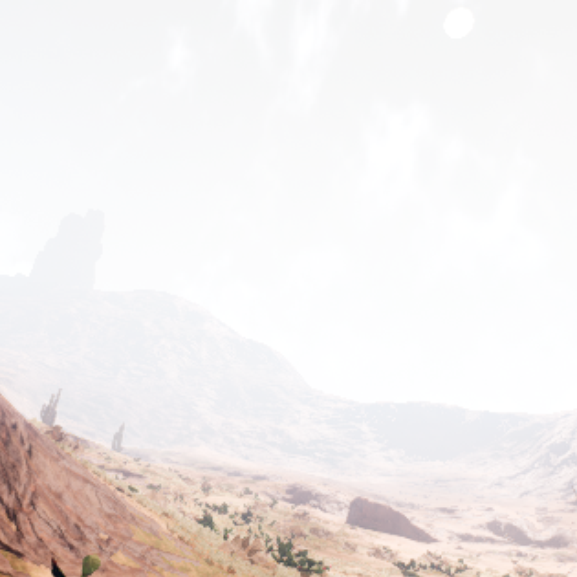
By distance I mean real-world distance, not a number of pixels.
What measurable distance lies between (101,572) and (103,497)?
6.35 feet

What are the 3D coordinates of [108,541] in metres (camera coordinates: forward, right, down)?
(7.58, -2.47, 3.45)

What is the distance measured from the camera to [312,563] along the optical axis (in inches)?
507

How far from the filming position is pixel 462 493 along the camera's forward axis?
244 ft

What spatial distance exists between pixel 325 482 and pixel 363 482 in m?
14.0

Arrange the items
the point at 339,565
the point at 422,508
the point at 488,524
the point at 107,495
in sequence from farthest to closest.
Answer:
1. the point at 422,508
2. the point at 488,524
3. the point at 339,565
4. the point at 107,495

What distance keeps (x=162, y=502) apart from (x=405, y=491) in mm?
64149

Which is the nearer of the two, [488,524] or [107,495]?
[107,495]

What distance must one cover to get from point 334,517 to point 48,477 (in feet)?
147

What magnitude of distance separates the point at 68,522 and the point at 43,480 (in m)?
0.68

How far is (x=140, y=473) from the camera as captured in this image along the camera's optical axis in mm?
38007

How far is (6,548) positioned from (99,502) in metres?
2.52

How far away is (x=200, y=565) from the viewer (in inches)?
333

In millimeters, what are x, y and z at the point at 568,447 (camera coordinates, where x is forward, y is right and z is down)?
(81339, 36193, 21402)

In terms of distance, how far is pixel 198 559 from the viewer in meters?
8.70

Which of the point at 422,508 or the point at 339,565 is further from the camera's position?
the point at 422,508

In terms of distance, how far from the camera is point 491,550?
52.1 meters

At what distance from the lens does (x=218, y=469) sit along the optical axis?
64.8 meters

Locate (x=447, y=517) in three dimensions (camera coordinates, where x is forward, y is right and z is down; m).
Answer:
(60.27, 15.53, 23.27)

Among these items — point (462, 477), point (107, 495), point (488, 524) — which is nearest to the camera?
point (107, 495)

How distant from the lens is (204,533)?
10364 millimetres

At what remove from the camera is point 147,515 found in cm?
955
